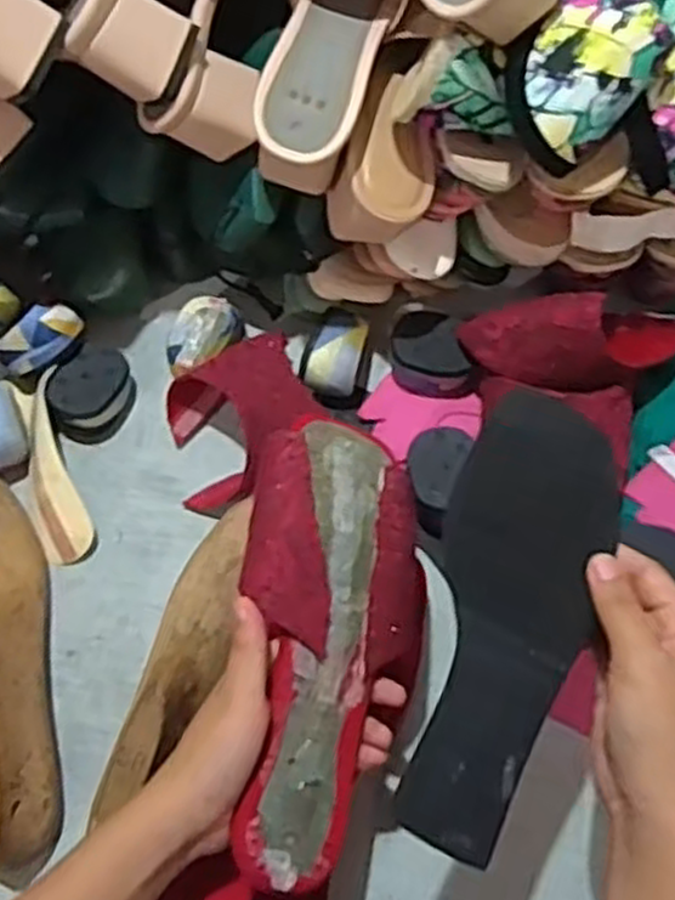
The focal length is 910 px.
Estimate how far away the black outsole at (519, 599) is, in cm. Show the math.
Edges: (562, 399), (450, 858)
Physical size ≈ 21.2 cm
Apparent size = √((562 − 450)² + (858 − 399)²) = 472 px
Depth = focal length × physical size / apparent size = 910 × 21.2 / 472 = 40.9 cm
